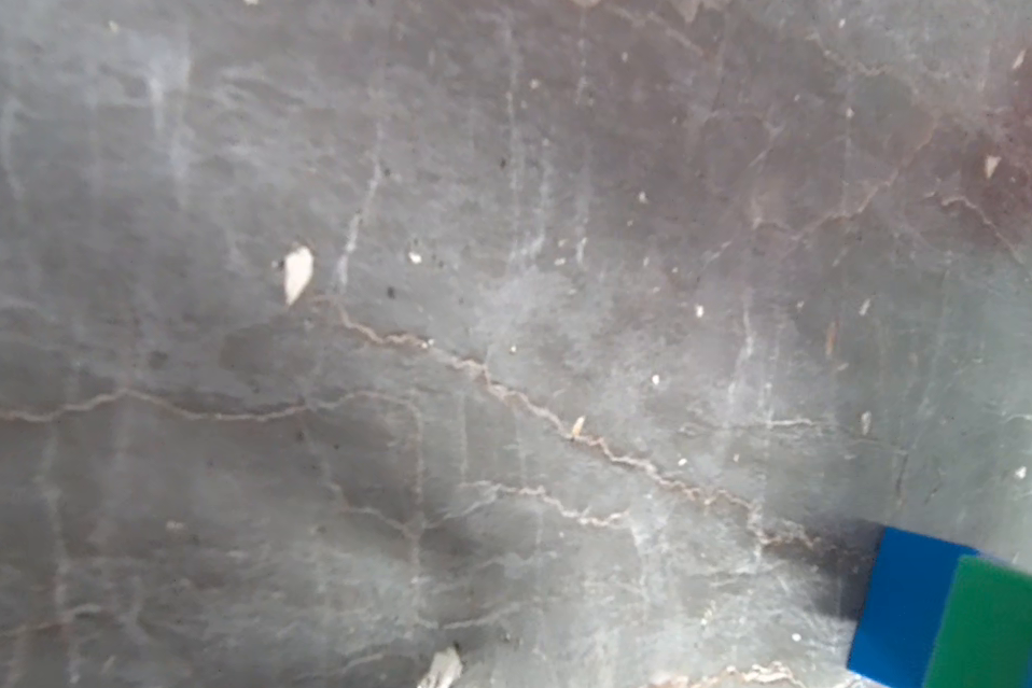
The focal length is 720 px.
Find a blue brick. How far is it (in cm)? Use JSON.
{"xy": [911, 564], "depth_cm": 15.7}
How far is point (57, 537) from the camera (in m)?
0.084
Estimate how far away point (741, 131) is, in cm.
12.8
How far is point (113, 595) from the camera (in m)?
0.087
